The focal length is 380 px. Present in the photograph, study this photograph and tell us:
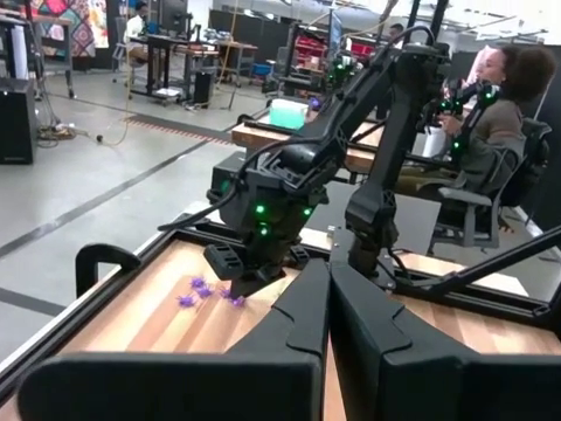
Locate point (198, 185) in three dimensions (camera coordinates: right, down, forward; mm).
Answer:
(-695, -213, 3251)

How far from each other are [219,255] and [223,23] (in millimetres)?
5669

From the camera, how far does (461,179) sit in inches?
68.44

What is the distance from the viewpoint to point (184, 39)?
5420 millimetres

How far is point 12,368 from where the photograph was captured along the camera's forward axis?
0.42m

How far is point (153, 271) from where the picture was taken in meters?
0.64

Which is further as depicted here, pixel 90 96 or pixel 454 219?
pixel 90 96

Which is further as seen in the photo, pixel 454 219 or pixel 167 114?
pixel 167 114

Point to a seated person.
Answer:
(496, 111)

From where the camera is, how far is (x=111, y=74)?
21.023 feet

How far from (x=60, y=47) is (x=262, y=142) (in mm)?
5194

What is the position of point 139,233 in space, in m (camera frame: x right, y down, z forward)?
(-0.882, 0.144, 2.414)

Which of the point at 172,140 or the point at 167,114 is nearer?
the point at 172,140

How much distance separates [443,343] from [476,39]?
5428mm

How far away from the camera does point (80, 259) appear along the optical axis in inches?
23.78

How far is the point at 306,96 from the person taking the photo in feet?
9.57

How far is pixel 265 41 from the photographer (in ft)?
17.76

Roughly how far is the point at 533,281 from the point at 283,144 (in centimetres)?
264.1
